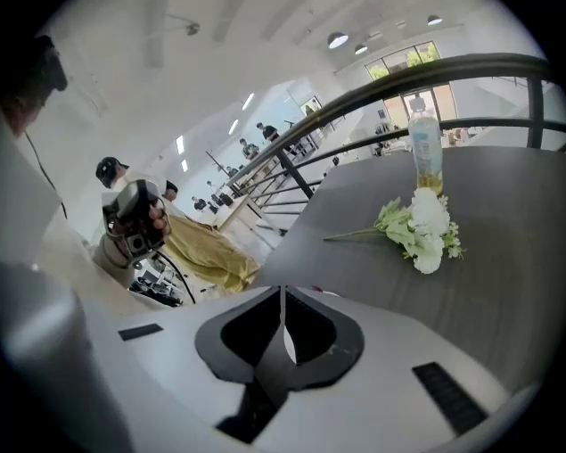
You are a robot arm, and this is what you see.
The estimated depth of the spot at pixel <199, 296> from the camera is 248 cm.
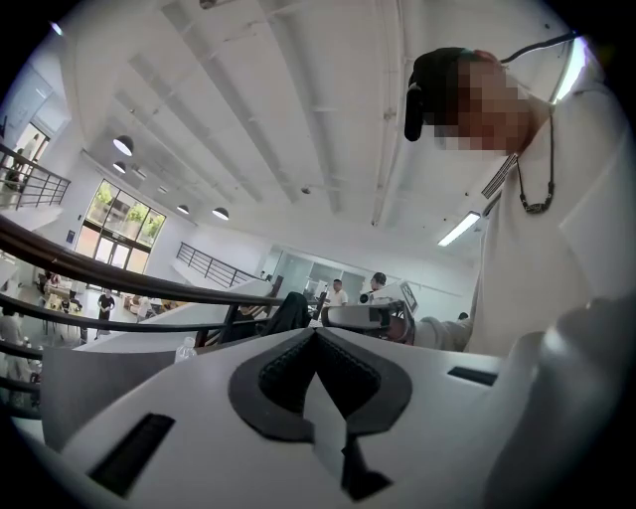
The estimated depth of the spot at pixel <430, 274> from the camera is 317 cm.
